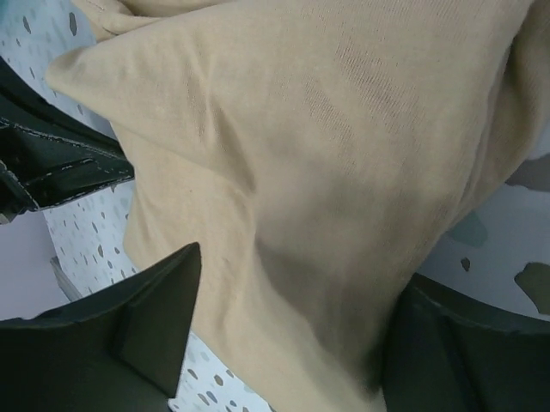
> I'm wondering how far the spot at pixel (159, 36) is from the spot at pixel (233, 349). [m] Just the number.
0.167
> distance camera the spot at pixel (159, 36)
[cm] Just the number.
14.1
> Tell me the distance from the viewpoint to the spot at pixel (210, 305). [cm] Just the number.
20.6
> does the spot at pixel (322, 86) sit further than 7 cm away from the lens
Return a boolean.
True
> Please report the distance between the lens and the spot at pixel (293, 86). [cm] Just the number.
10.7
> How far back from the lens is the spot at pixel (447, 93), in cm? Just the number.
8.3
